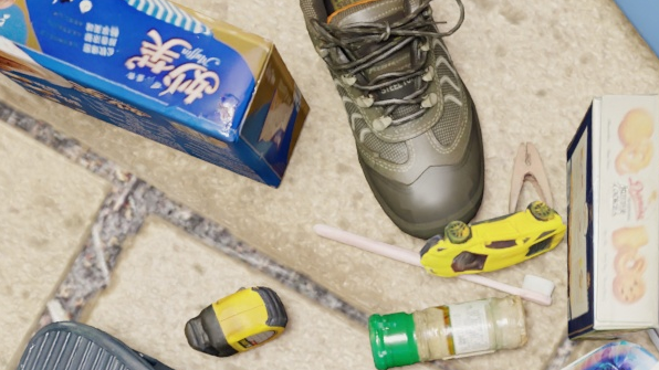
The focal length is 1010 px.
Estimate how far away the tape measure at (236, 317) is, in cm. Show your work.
Opposite edges: (189, 344), (282, 302)
Physical span ≈ 7.2 cm
Apparent span = sqrt((282 - 189)^2 + (344 - 302)^2) = 102 px
Distance = focal length * physical span / apparent span = 1010 * 7.2 / 102 = 71.3 cm
